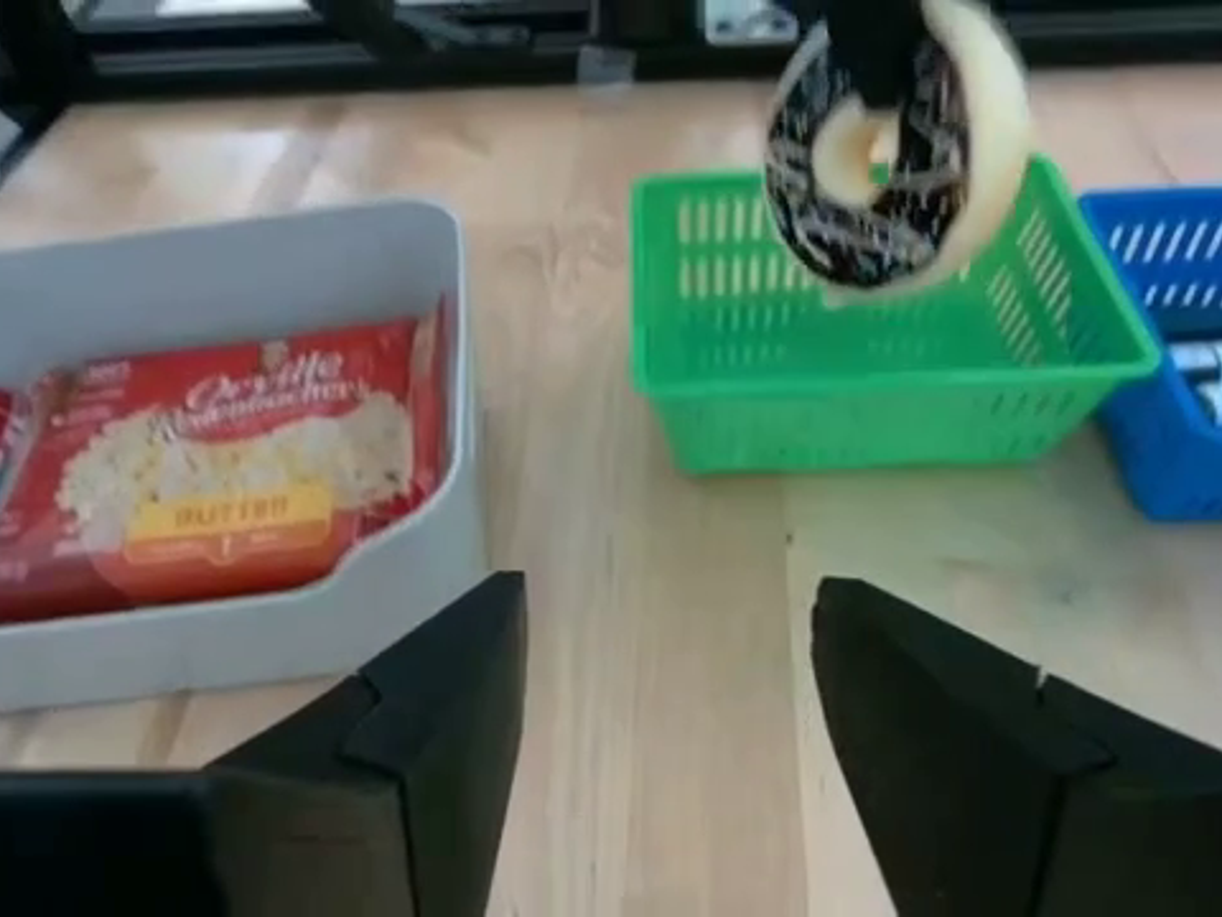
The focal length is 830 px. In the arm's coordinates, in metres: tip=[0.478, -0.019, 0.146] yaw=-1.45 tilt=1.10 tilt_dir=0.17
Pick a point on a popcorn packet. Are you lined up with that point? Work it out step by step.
Popcorn packet: at (238, 472)
Spot straight below the gripper: (676, 897)
Offset right in the image ≈ -0.125 m
Offset up in the image ≈ 0.106 m
Image right, in the arm's axes = (cos(yaw), sin(yaw)) = (cos(-1.45), sin(-1.45)) = (0.121, -0.993)
Image up, in the arm's axes = (-sin(yaw), cos(yaw)) = (0.993, 0.121)
Move = offset right × image right + offset up × image up = -0.125 × (0.121, -0.993) + 0.106 × (0.993, 0.121) = (0.090, 0.137) m
Target = tip + move = (0.478, -0.019) + (0.090, 0.137) = (0.568, 0.118) m
Distance to move = √(0.090² + 0.137²) = 0.164 m
Lined up (within 0.02 m)? 0.164 ≥ 0.02, so no
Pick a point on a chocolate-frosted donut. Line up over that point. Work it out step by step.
Chocolate-frosted donut: at (905, 115)
Spot straight below the gripper: (676, 897)
Offset right in the image ≈ 0.075 m
Offset up in the image ≈ 0.158 m
Image right, in the arm's axes = (cos(yaw), sin(yaw)) = (cos(-1.45), sin(-1.45)) = (0.121, -0.993)
Image up, in the arm's axes = (-sin(yaw), cos(yaw)) = (0.993, 0.121)
Move = offset right × image right + offset up × image up = 0.075 × (0.121, -0.993) + 0.158 × (0.993, 0.121) = (0.166, -0.055) m
Target = tip + move = (0.478, -0.019) + (0.166, -0.055) = (0.644, -0.074) m
Distance to move = √(0.166² + (-0.055)²) = 0.175 m
Lined up before moving (within 0.02 m)? 0.175 ≥ 0.02, so no
